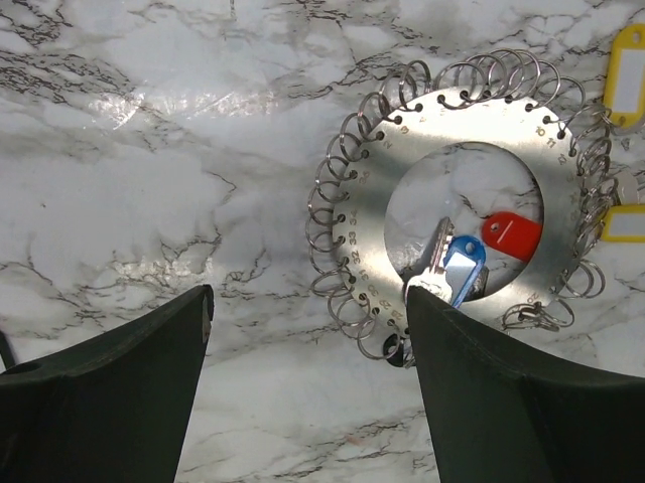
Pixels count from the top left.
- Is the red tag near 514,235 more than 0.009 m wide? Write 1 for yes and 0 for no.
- 1
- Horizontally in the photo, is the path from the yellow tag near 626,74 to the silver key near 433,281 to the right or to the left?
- left
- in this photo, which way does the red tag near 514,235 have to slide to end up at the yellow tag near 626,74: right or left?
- right
